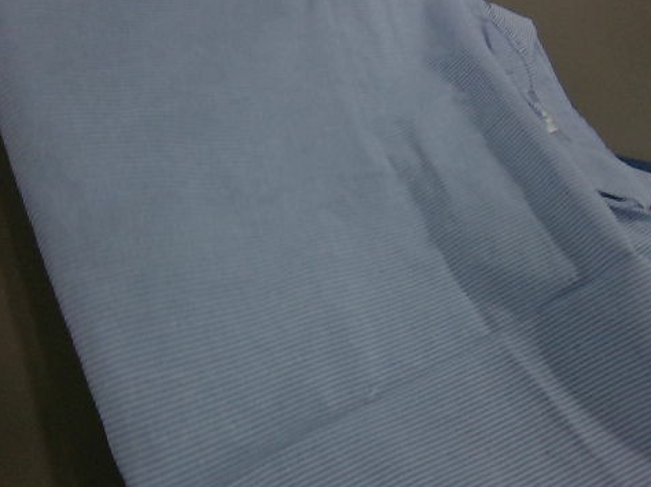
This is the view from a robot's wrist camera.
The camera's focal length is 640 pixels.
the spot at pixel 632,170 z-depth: 477 millimetres.
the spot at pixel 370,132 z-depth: 352 millimetres.
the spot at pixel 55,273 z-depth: 256 millimetres.
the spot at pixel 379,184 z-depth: 339 millimetres.
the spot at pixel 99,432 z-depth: 247 millimetres.
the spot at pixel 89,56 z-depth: 297 millimetres.
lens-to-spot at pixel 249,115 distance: 320 millimetres.
